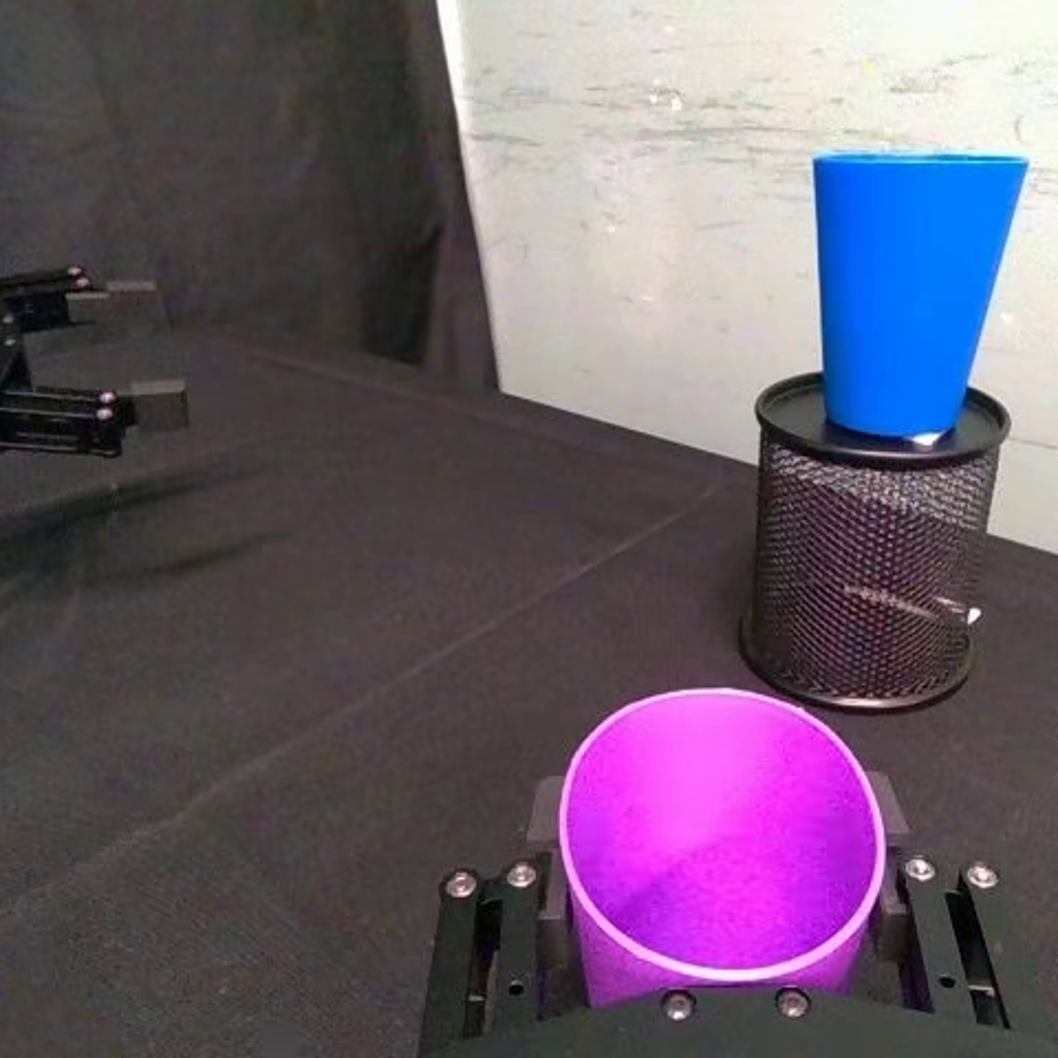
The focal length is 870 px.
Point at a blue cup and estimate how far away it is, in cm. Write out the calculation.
Position in the image: (911, 225)
Endpoints: (920, 155), (920, 433)
Apparent size = 433 - 155 = 278 px
Real size ≈ 8.3 cm
Distance = focal length × real size / apparent size = 870 × 8.3 / 278 = 26.0 cm
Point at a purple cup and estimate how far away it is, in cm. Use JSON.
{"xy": [721, 827], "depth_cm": 17.0}
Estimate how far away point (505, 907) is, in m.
0.135
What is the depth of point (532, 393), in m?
1.061
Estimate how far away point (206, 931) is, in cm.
22.5
